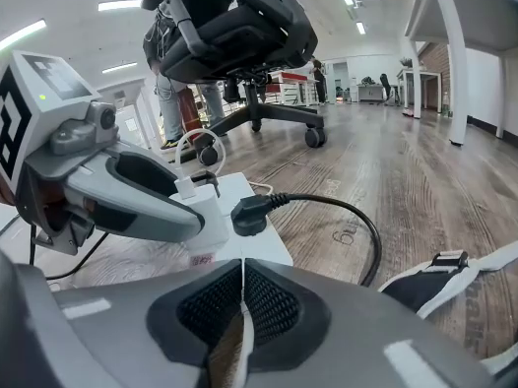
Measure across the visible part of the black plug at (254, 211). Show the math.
Real size ≈ 4.9 cm
Opposite edges: (236, 232), (269, 195)
Size in pixels = √((269 - 236)² + (232 - 195)²) = 50 px
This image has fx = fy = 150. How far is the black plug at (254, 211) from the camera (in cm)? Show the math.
Depth = focal length · real size / size in pixels = 150 · 4.9 / 50 = 14.7 cm
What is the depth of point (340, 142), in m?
0.45
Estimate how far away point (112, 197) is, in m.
0.07
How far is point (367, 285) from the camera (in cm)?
9.2
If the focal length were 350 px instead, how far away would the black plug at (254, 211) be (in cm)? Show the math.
Depth = focal length · real size / size in pixels = 350 · 4.9 / 50 = 34.3 cm
